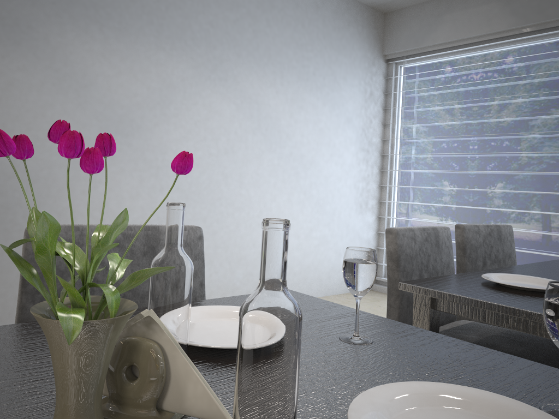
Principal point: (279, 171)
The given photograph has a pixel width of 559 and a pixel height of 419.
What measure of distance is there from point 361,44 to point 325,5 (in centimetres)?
51

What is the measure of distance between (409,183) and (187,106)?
217 centimetres

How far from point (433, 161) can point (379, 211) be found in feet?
2.16

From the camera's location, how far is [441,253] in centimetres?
159

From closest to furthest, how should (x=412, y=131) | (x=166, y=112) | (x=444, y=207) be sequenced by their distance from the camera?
(x=166, y=112)
(x=444, y=207)
(x=412, y=131)

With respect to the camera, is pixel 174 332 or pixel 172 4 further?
pixel 172 4

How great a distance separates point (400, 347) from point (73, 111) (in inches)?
93.1

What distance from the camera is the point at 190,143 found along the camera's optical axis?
10.1ft

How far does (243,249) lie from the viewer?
3371mm

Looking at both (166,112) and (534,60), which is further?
(534,60)

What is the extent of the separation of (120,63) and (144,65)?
15 cm

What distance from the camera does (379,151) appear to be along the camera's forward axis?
14.3 ft

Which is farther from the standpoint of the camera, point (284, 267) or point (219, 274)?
point (219, 274)

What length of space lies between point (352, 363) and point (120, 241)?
57cm

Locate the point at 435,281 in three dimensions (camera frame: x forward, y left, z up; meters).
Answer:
(1.29, -0.42, -0.29)

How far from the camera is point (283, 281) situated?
39cm

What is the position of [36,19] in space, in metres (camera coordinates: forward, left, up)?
(2.48, 1.25, 0.78)

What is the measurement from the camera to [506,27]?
3.54m

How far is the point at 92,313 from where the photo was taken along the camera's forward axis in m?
0.45

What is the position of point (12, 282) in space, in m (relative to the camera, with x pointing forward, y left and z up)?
(2.42, 1.34, -0.56)

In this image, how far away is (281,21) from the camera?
11.7ft

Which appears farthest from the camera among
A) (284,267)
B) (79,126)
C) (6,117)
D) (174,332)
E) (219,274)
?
(219,274)

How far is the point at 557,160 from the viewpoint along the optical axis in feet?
11.1
